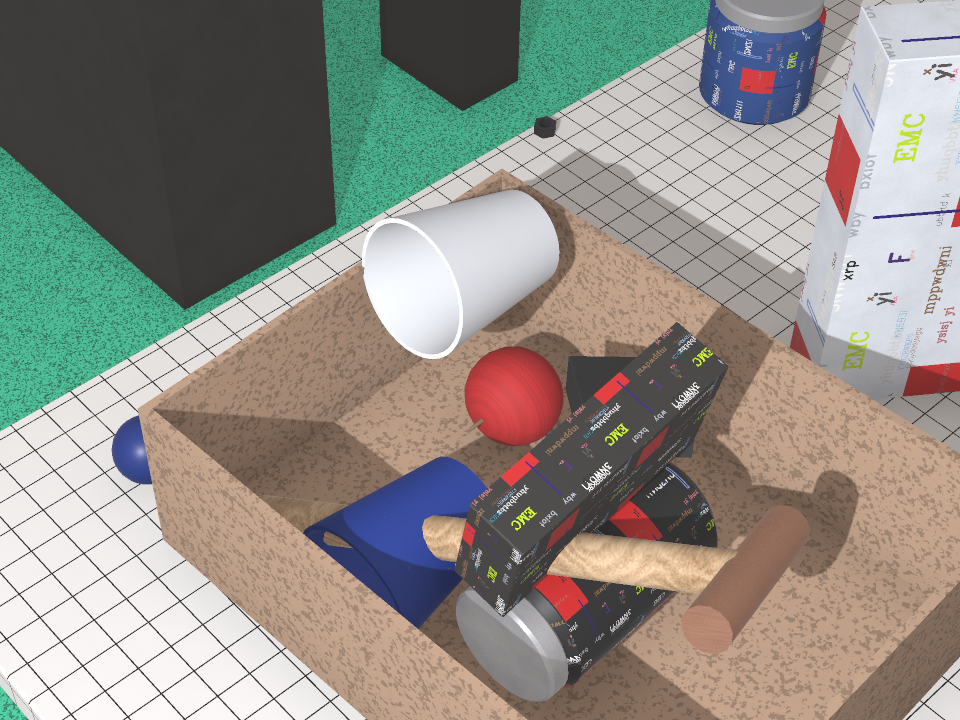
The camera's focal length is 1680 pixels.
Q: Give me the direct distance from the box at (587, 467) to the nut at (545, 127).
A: 52.7 centimeters.
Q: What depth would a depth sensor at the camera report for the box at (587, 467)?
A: 85.8 centimeters.
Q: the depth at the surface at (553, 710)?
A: 95.5 centimeters.
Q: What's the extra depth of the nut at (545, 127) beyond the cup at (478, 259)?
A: 33.8 centimeters.
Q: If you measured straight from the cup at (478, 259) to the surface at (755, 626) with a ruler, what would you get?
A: 27.2 centimeters.
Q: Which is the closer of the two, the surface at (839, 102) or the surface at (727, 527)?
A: The surface at (727, 527).
